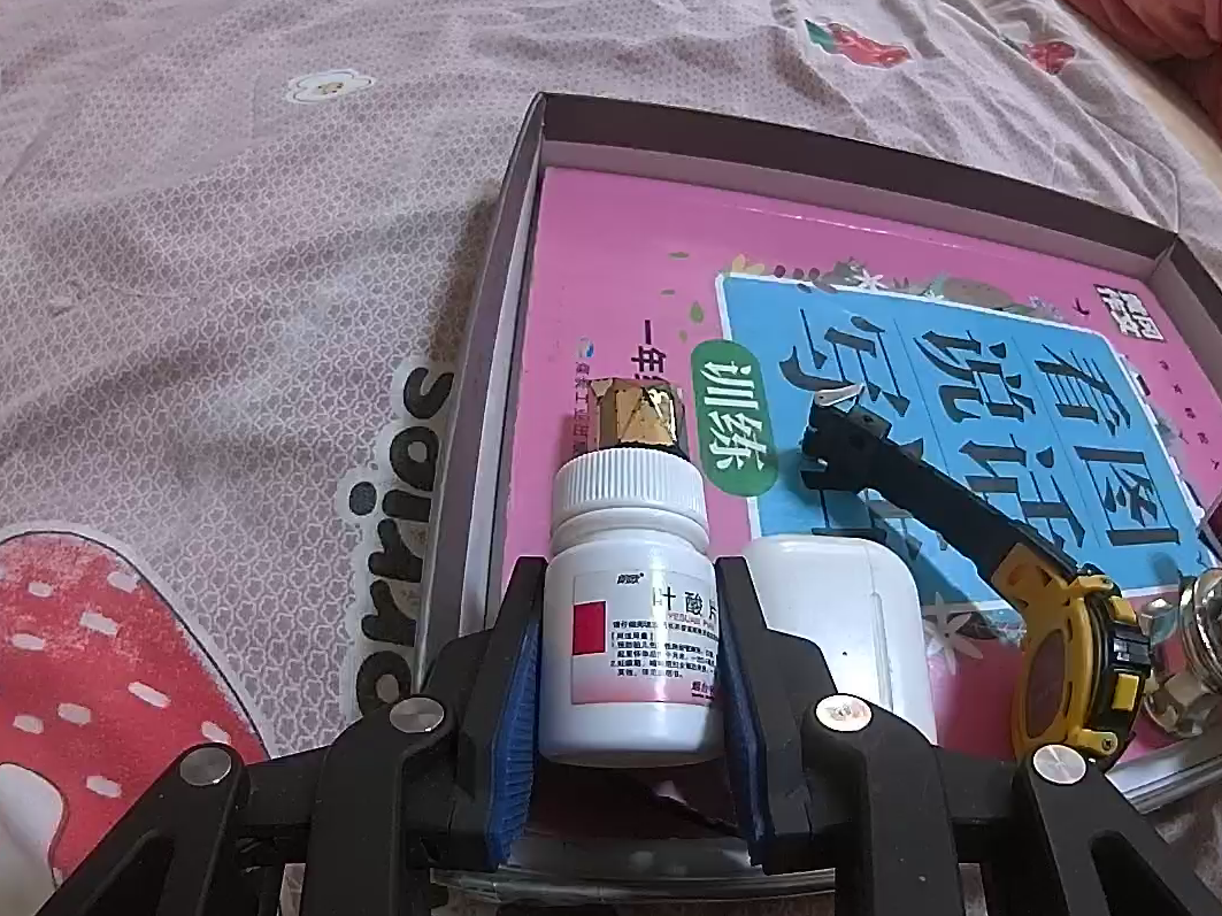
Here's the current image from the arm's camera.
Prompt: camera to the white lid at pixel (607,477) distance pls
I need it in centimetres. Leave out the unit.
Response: 11.1

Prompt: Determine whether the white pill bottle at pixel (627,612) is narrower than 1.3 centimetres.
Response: No

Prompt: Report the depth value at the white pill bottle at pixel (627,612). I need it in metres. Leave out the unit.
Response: 0.098

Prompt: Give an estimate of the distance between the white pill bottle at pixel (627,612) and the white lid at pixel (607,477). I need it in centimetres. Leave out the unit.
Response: 2.2

